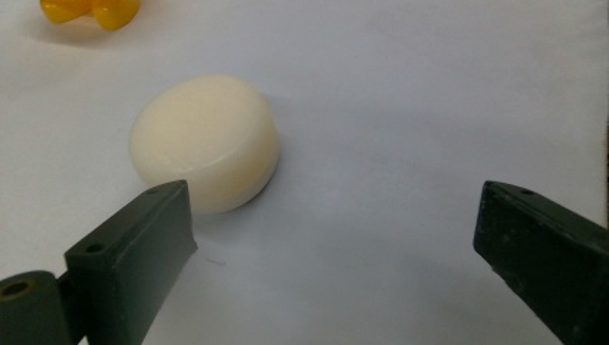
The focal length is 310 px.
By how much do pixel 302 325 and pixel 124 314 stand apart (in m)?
0.079

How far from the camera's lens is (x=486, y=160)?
150mm

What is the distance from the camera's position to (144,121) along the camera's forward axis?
0.142 m

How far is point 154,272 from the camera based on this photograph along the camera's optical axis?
73mm

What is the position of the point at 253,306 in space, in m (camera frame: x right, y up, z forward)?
(-0.021, -0.057, 0.131)

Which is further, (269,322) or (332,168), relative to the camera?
(332,168)

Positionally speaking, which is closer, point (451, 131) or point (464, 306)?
point (464, 306)

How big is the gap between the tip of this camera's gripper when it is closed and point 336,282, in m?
0.044

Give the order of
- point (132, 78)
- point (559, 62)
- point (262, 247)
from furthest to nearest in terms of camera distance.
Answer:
point (132, 78)
point (559, 62)
point (262, 247)

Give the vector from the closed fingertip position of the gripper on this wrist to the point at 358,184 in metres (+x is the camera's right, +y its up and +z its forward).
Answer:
(0.018, 0.000, 0.041)

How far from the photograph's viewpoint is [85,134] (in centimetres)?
19.7

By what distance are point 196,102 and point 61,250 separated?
0.102 meters

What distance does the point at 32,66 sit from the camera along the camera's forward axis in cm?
24.6

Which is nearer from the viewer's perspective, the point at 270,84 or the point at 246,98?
the point at 246,98

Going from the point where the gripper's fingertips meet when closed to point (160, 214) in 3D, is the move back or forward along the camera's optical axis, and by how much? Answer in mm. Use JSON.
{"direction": "back", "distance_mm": 35}

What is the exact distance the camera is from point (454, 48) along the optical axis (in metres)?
0.192

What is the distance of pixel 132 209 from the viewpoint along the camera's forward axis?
7.6cm

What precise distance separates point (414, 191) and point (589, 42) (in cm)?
14.5

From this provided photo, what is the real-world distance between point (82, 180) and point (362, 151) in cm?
15.9

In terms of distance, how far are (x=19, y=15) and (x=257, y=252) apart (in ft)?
1.116

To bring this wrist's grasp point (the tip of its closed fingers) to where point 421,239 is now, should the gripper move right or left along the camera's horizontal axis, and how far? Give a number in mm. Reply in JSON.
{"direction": "right", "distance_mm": 42}

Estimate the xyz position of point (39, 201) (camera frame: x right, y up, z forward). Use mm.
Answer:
(-148, -17, 174)

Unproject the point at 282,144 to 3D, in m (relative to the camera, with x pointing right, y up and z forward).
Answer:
(-0.012, 0.015, 0.172)

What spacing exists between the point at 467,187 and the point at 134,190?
0.170m

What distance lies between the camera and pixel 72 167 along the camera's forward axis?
0.603 feet

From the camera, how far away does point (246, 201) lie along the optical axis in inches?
6.14

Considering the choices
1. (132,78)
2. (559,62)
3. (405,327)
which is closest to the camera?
(405,327)
